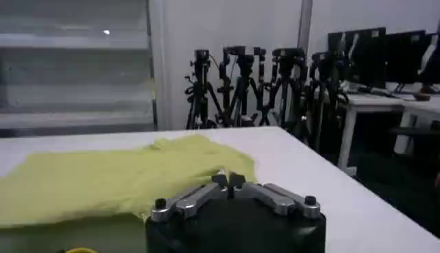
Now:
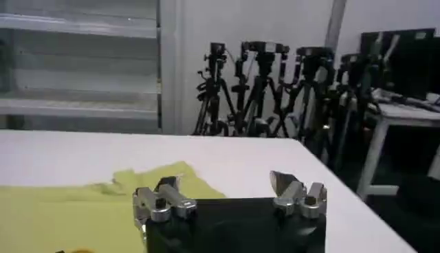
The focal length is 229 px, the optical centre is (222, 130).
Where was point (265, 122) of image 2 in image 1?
[250, 118]
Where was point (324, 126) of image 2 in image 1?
[303, 117]
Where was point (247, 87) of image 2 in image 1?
[231, 88]
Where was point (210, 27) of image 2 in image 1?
[191, 35]
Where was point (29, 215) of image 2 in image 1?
[81, 191]
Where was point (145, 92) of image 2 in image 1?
[138, 99]
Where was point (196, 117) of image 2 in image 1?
[186, 119]
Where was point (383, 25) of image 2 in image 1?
[347, 25]
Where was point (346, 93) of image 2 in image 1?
[318, 87]
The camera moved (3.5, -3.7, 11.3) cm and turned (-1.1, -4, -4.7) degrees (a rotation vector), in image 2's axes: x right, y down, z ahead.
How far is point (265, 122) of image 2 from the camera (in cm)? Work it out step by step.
Match in image 1: (250, 118)
Lens distortion: small
Corrected for the turn = (250, 118) rotated by (1.1, 4, 4.7) degrees = (268, 116)
Shift in y = 116 - 122 = -6 px, too small to triangulate
Depth by eye ~ 134.5 cm
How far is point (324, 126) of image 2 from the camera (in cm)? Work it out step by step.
Match in image 1: (303, 117)
Lens distortion: small
Corrected for the turn = (303, 117) rotated by (1.1, 4, 4.7) degrees = (323, 120)
Shift in y = 120 - 126 = -6 px, too small to triangulate
Depth by eye ~ 115.4 cm
